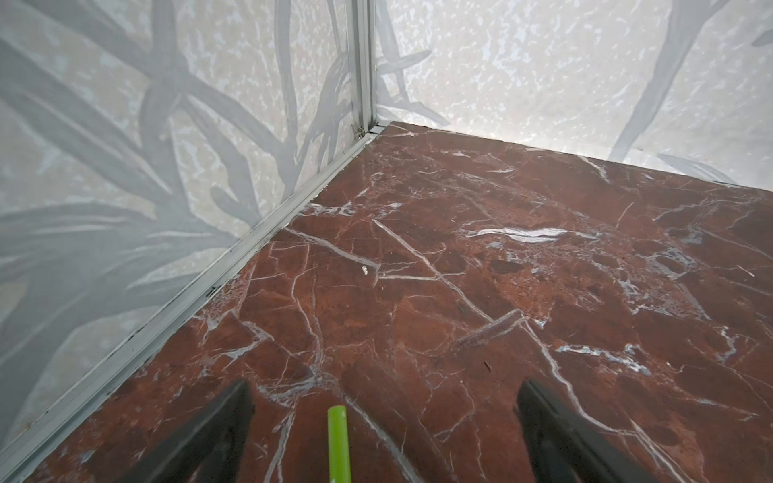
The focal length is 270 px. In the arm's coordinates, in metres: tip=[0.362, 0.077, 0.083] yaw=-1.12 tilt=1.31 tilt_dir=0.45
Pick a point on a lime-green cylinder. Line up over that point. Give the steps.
Lime-green cylinder: at (338, 443)
Spot straight below the gripper: (383, 456)
Offset right in the picture ~ -0.024 m
Offset up in the picture ~ 0.004 m
Picture right, in the arm's axes = (cos(yaw), sin(yaw)) = (cos(-1.12), sin(-1.12)) = (0.436, -0.900)
Picture up, in the arm's axes = (-sin(yaw), cos(yaw)) = (0.900, 0.436)
Move = offset right * picture right + offset up * picture up = -0.024 * (0.436, -0.900) + 0.004 * (0.900, 0.436) = (-0.007, 0.023) m
Target = tip + move = (0.362, 0.077) + (-0.007, 0.023) = (0.355, 0.100) m
Distance to move = sqrt((-0.007)**2 + 0.023**2) = 0.024 m
Lined up already (within 0.02 m)? 0.024 >= 0.02, so no
